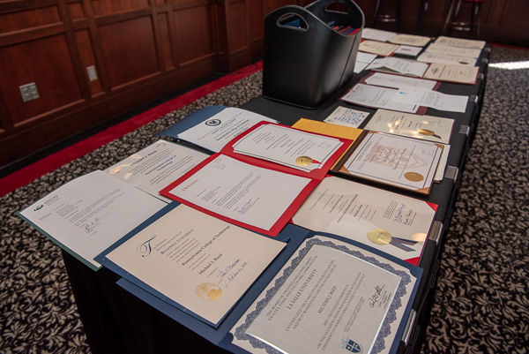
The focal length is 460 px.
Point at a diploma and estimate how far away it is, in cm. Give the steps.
Position in the image: (195, 261)
Edge pixels: (101, 256), (267, 265)
Span in the image = sqrt((267 - 101)^2 + (265 - 256)^2) = 166 px
Actual span ≈ 29.1 cm
Distance = focal length * actual span / span in the image = 460 * 29.1 / 166 = 80.6 cm
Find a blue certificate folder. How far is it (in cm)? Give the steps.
Position in the image: (191, 122)
Edge pixels: (157, 136), (276, 121)
Span in the image = sqrt((276 - 157)^2 + (136 - 121)^2) = 120 px
Actual span ≈ 32.0 cm
Distance = focal length * actual span / span in the image = 460 * 32.0 / 120 = 122.7 cm
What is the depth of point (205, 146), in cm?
110.9
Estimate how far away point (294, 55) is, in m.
1.25
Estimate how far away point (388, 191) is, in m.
0.96
